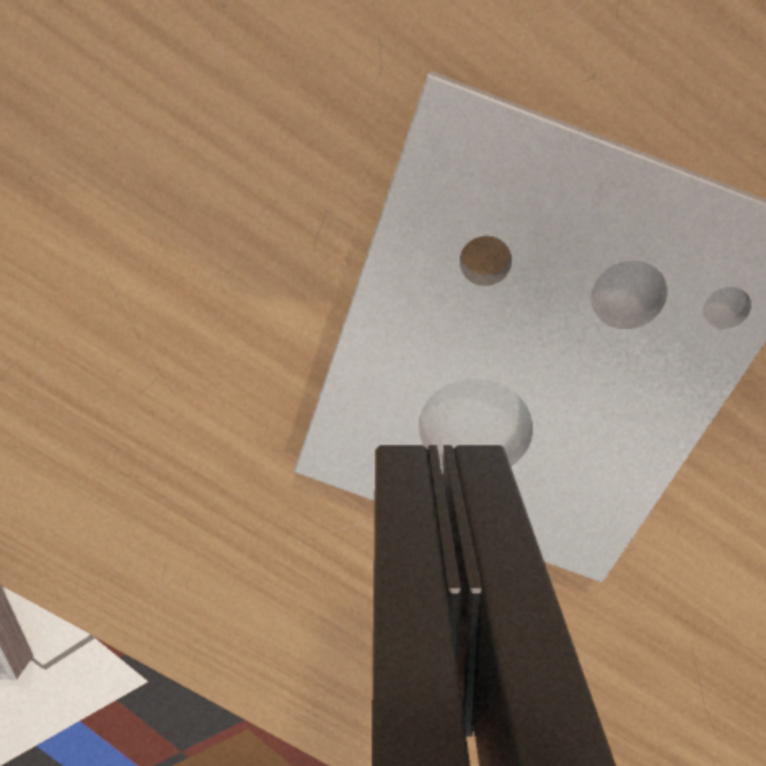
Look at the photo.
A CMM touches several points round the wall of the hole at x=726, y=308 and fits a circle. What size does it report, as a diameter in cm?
1.1 cm
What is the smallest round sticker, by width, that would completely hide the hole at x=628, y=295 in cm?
1.7 cm
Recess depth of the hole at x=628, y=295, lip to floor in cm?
0.7 cm
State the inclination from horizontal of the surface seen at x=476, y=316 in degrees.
0°
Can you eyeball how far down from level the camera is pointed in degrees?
61°
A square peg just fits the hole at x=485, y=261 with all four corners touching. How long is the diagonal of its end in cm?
1.2 cm
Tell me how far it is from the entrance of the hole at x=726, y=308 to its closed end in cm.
0.4 cm
